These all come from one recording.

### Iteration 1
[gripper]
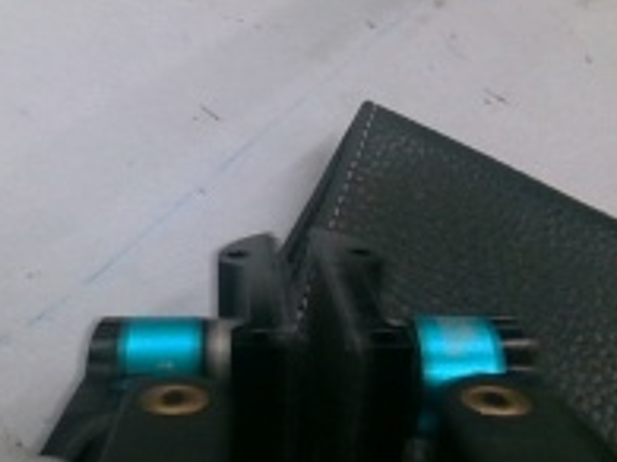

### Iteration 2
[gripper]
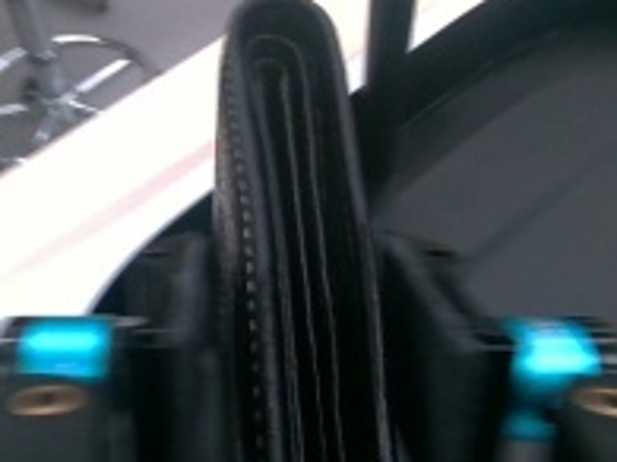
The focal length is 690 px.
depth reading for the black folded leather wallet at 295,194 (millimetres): 109
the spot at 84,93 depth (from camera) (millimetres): 1162
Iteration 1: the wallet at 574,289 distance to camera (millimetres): 146
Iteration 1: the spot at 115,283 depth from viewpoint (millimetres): 122
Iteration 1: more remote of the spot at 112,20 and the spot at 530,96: spot at 530,96
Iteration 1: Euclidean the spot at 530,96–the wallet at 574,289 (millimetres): 73
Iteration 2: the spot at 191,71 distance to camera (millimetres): 300
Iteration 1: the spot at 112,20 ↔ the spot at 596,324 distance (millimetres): 128
